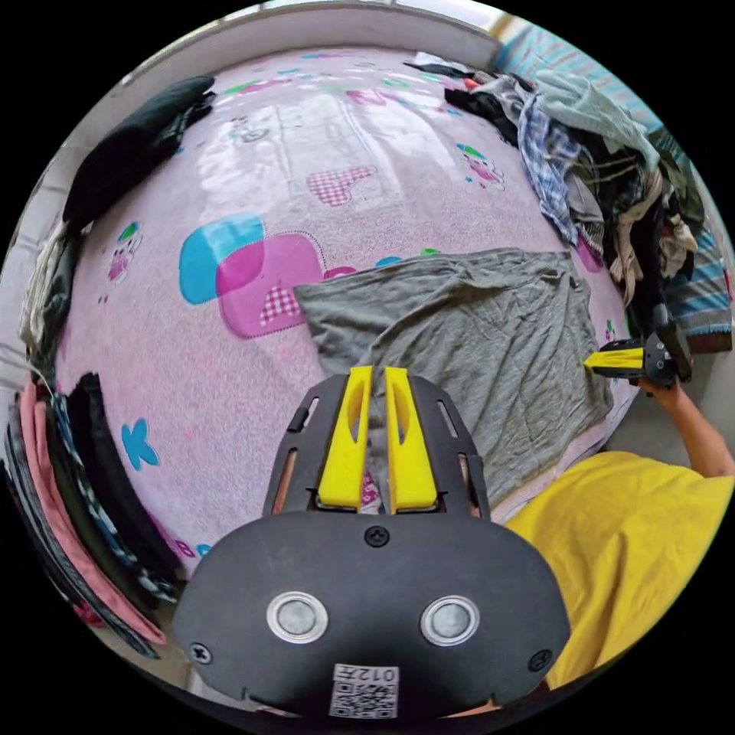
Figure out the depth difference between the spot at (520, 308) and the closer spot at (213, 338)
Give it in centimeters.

By about 4.5 cm.

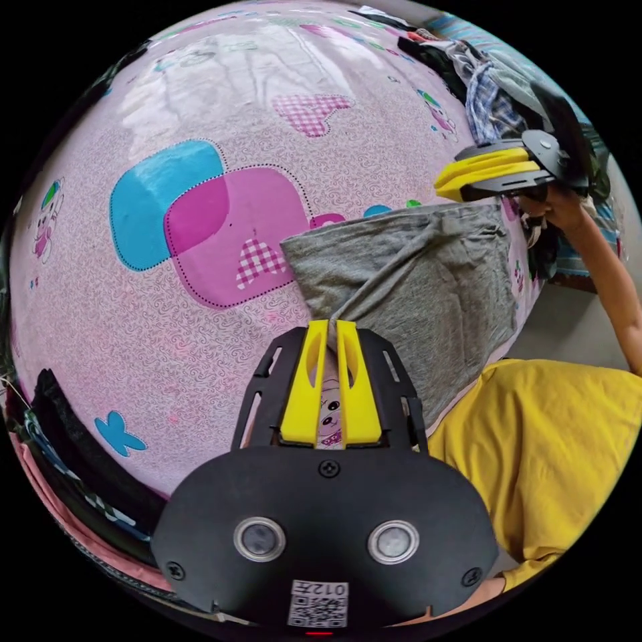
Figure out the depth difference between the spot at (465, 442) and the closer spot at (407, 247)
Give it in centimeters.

By about 11.4 cm.

